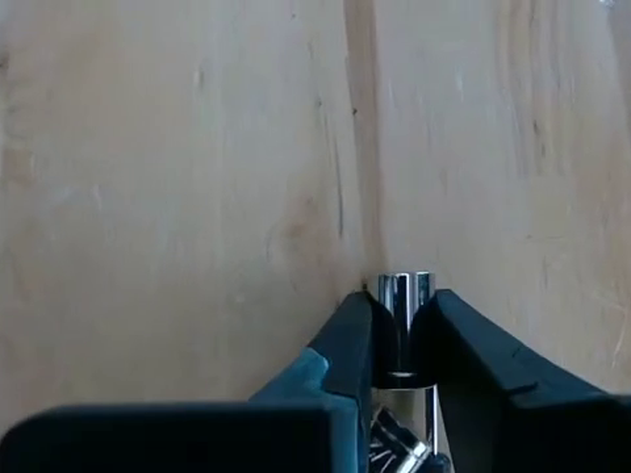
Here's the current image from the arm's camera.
Along the viewing direction, how far away is the surface at (x=437, y=142)?
(1) 0.109 m
(2) 0.530 m
(3) 0.313 m
(4) 0.185 m
Answer: 1
Along the viewing direction, how far away is the surface at (x=70, y=91)?
(1) 0.106 m
(2) 0.226 m
Answer: 1
Along the viewing direction, how far away is the surface at (x=249, y=75)?
(1) 0.109 m
(2) 0.199 m
(3) 0.364 m
Answer: 1
Along the viewing direction, how far away is the surface at (x=112, y=146)?
(1) 0.024 m
(2) 0.105 m
(3) 0.050 m
Answer: 2
Along the viewing direction, how far away is the surface at (x=178, y=51)?
(1) 0.200 m
(2) 0.109 m
Answer: 2
Along the viewing direction, how far away is the surface at (x=218, y=237)?
(1) 0.054 m
(2) 0.103 m
Answer: 2
Would you say the surface at (x=625, y=155) lies more than 0.27 m from where the camera is?
(1) Yes
(2) No
Answer: 2
How far off is the surface at (x=625, y=155) from the surface at (x=218, y=237)?
(1) 0.077 m
(2) 0.113 m
(3) 0.052 m
(4) 0.167 m
Answer: 2
